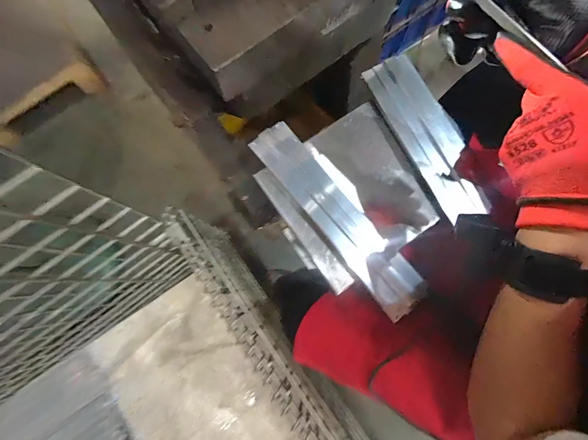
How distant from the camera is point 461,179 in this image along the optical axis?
0.430 metres

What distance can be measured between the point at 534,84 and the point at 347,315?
0.318 meters

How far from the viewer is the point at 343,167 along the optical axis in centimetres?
45.7

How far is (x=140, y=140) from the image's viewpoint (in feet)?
3.263

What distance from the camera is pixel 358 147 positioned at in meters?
0.465

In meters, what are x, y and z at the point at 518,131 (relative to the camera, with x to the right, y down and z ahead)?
(0.177, -0.070, 0.225)

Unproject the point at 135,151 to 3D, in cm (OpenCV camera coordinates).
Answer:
(-55.2, -23.9, 99.5)

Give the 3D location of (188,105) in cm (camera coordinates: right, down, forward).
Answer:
(-17.4, -18.8, 46.8)

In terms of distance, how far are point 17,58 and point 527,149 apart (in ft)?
5.009

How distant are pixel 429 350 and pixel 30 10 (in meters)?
1.585

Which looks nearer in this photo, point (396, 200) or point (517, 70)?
point (517, 70)

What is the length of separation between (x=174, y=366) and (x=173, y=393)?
6.6cm

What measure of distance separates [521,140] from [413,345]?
0.928 feet

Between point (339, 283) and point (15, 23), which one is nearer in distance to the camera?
point (339, 283)

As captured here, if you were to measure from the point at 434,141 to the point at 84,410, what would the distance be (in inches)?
37.64

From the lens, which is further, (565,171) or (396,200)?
(396,200)

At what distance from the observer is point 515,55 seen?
0.733ft

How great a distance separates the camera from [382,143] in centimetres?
46.3

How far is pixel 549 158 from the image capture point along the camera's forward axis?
0.681 feet

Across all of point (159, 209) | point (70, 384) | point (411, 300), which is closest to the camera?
point (411, 300)

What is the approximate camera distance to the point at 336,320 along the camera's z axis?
398mm

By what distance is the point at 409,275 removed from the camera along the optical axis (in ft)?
1.313

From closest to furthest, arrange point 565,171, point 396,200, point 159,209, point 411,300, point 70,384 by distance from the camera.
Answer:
point 565,171 < point 411,300 < point 396,200 < point 70,384 < point 159,209
